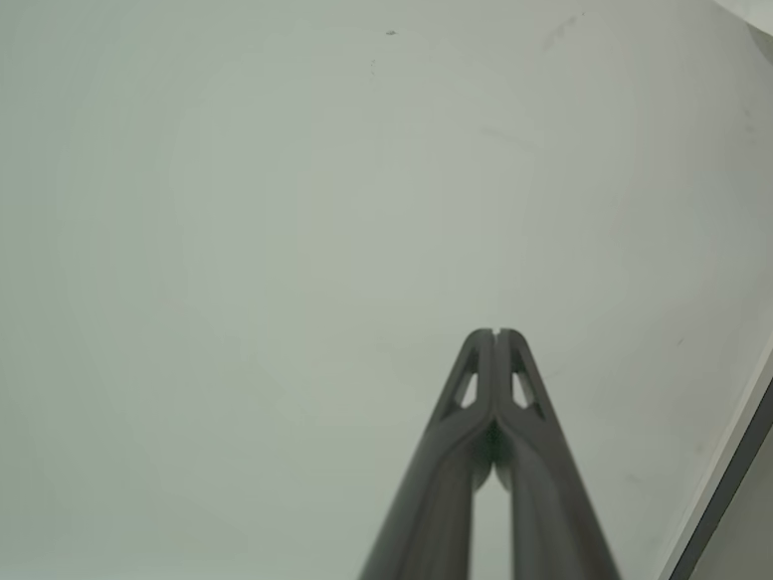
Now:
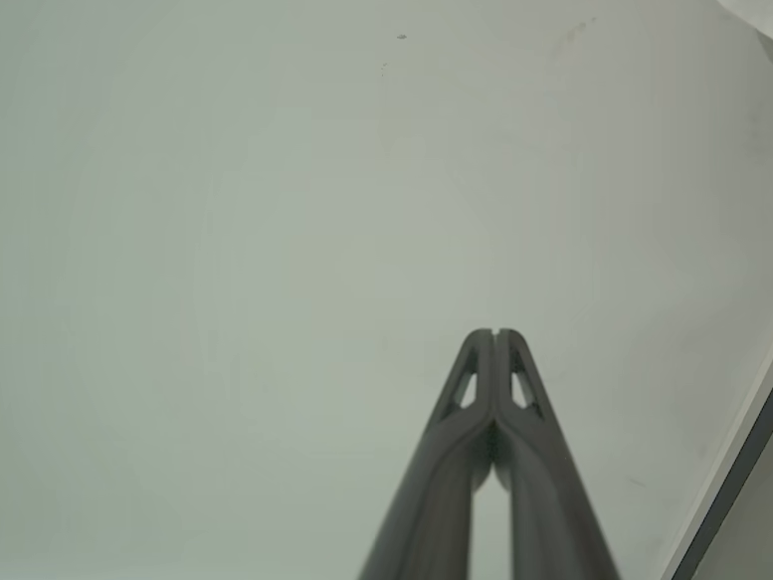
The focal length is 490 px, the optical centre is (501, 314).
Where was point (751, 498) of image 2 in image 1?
[750, 494]
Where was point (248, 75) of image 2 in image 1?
[237, 73]
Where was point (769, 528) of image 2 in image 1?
[768, 524]
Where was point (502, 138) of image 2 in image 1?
[494, 135]
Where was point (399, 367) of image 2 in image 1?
[394, 366]
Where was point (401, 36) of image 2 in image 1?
[390, 33]
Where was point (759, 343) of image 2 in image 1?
[755, 338]
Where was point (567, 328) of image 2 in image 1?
[562, 325]
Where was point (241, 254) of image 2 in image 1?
[233, 254]
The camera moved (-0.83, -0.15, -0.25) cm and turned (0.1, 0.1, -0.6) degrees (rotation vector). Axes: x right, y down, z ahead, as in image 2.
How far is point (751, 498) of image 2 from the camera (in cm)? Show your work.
Match in image 1: (750, 494)
Lens distortion: small
Without the rotation = (750, 494) rotated by (-0.1, -0.1, 0.6) degrees = (747, 497)
Disparity in x = 747 - 751 = -4 px, too small to triangulate
Depth by eye ≈ 79.4 cm
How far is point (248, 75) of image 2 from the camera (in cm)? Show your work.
Match in image 1: (237, 73)
Lens distortion: small
Without the rotation = (237, 73) rotated by (-0.1, -0.1, 0.6) degrees = (239, 71)
Disparity in x = 239 - 248 = -9 px, too small to triangulate
Depth by eye ≈ 47.9 cm
